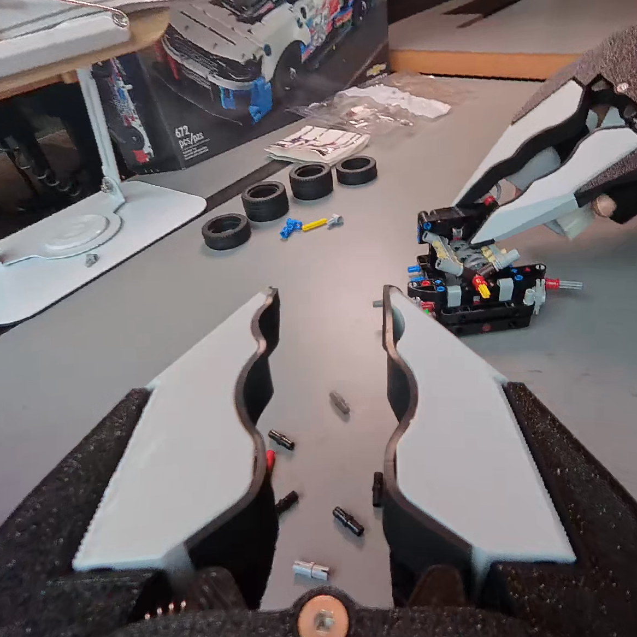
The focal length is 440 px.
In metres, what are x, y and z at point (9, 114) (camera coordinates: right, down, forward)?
(-0.973, -0.639, 1.506)

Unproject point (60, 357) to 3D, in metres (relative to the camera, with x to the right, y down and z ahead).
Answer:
(-0.182, 0.030, 0.326)

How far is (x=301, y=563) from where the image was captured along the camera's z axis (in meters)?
0.182

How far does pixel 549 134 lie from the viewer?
0.889 feet

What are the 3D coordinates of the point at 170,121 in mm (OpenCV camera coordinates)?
(-168, -225, 538)

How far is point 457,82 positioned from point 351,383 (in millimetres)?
582

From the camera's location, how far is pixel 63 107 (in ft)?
5.788

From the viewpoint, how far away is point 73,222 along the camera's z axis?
470 mm

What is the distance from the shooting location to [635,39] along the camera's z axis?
247 mm

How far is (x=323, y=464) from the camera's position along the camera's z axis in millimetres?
222

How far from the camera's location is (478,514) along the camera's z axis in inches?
2.58

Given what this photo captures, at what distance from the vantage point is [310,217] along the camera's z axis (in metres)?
0.423

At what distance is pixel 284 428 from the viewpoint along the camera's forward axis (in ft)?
0.799

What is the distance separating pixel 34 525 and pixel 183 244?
37.9 centimetres
